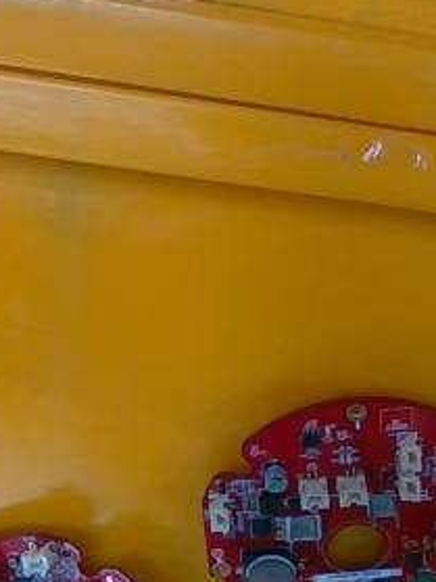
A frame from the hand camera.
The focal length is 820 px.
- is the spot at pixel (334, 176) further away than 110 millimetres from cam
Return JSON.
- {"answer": true}
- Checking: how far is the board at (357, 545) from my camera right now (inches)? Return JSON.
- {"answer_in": 10.0}
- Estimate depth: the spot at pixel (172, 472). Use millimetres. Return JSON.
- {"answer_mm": 253}
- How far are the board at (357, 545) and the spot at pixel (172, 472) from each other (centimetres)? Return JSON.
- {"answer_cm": 6.2}
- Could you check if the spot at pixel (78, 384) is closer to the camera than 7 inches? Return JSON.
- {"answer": false}
